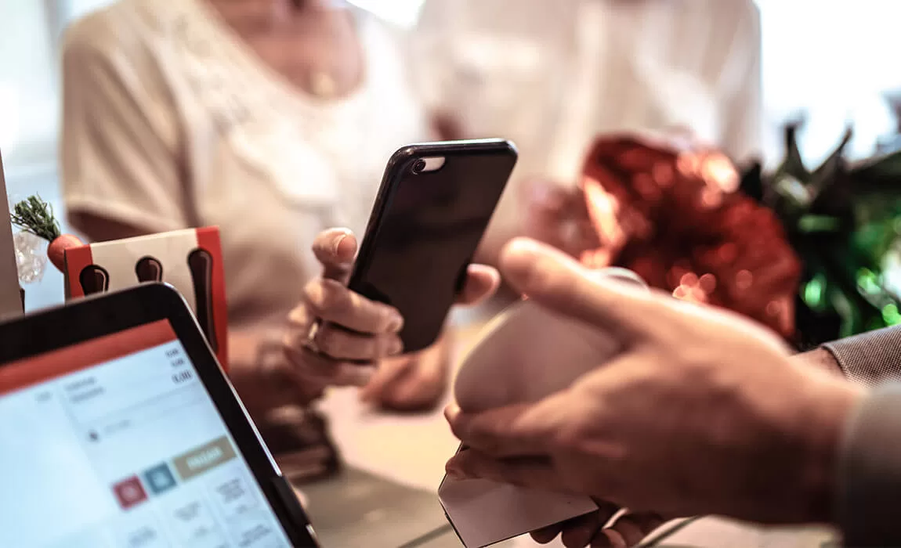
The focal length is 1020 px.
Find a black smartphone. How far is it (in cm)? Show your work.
Position in the image: (428, 228)
Opposite edges: (403, 347), (468, 140)
Size in pixels = √((468 - 403)² + (347 - 140)²) = 217 px
Actual size ≈ 13.5 cm
Distance = focal length × actual size / size in pixels = 1020 × 13.5 / 217 = 63.5 cm
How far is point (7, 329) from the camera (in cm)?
47.8
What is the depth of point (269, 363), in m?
0.75
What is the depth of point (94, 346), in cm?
49.5
